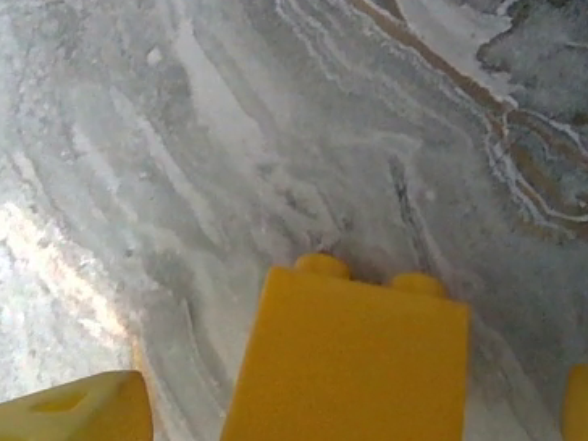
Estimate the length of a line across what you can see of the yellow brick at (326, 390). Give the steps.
Actual size: about 3.1 cm
Opposite edges: (239, 373), (464, 419)
Apparent size = sqrt((464 - 239)^2 + (419 - 373)^2) = 230 px
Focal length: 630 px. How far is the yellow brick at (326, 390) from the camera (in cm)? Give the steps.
Depth = focal length * actual size / apparent size = 630 * 3.1 / 230 = 8.5 cm
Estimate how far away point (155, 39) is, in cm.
10.9
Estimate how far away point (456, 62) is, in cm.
10.7
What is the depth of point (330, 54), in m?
0.108
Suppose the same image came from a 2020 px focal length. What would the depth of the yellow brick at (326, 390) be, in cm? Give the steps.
Depth = focal length * actual size / apparent size = 2020 * 3.1 / 230 = 27.2 cm
